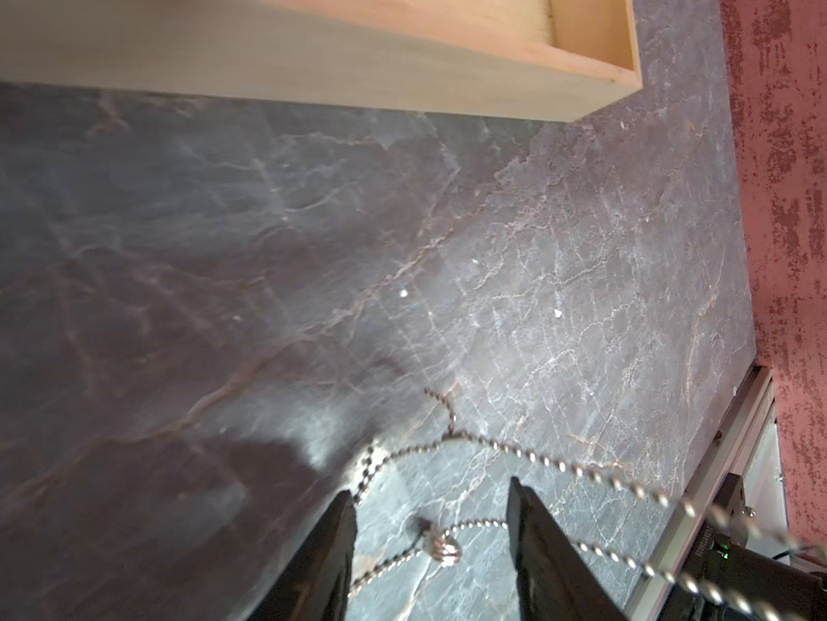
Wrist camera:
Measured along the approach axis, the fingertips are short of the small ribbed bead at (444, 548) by 1.8cm.
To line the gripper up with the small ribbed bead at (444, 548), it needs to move 0.4cm right.
